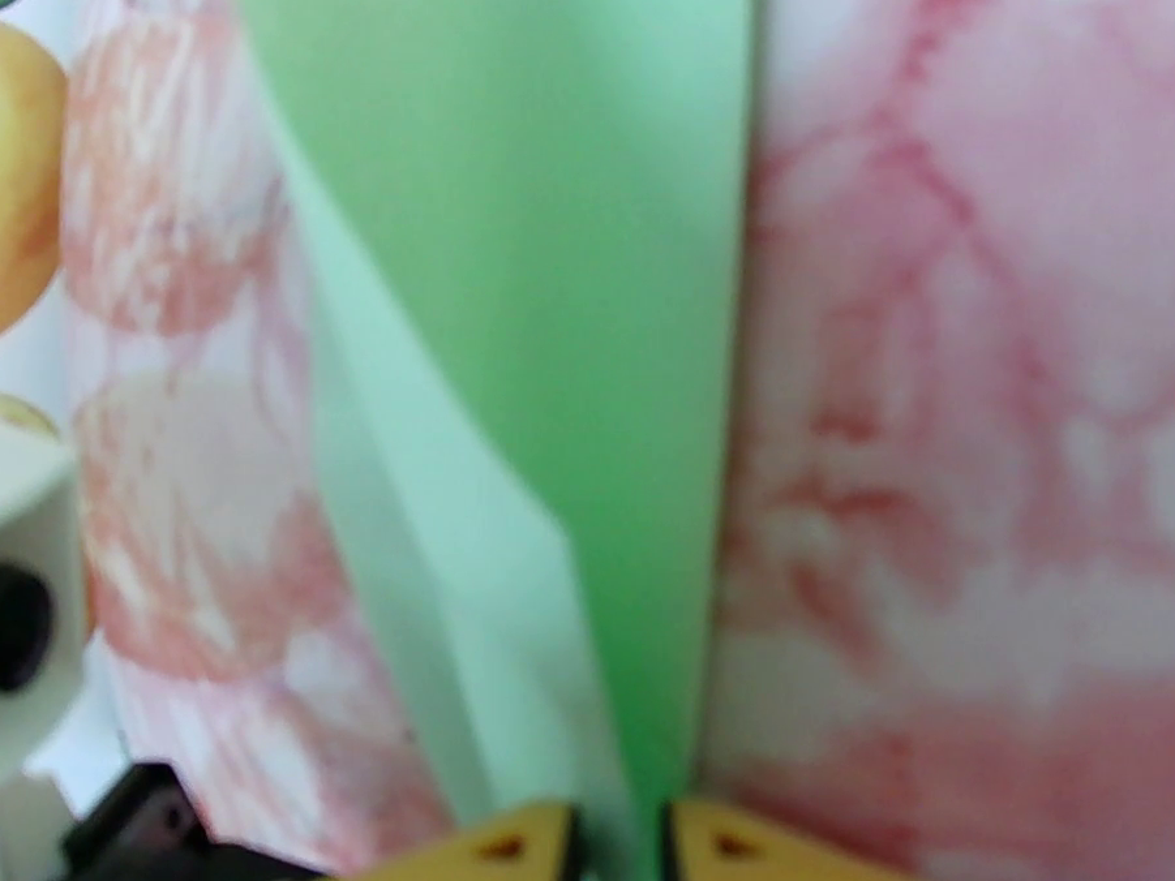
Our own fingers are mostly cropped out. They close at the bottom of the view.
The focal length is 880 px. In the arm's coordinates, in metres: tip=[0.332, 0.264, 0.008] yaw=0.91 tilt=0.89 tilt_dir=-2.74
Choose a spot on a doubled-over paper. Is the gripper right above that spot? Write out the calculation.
Doubled-over paper: at (570, 245)
Going straight down, the gripper lands at: (703, 826)
Offset right in the image ≈ -0.019 m
Offset up in the image ≈ 0.068 m
Image right, in the arm's axes = (cos(yaw), sin(yaw)) = (cos(0.91), sin(0.91)) = (0.614, 0.790)
Image up, in the arm's axes = (-sin(yaw), cos(yaw)) = (-0.790, 0.614)
Move = offset right × image right + offset up × image up = -0.019 × (0.614, 0.790) + 0.068 × (-0.790, 0.614) = (-0.065, 0.027) m
Target = tip + move = (0.332, 0.264) + (-0.065, 0.027) = (0.267, 0.291) m
Distance to move = √((-0.065)² + 0.027²) = 0.070 m
Lined up (within 0.02 m)? 0.070 ≥ 0.02, so no
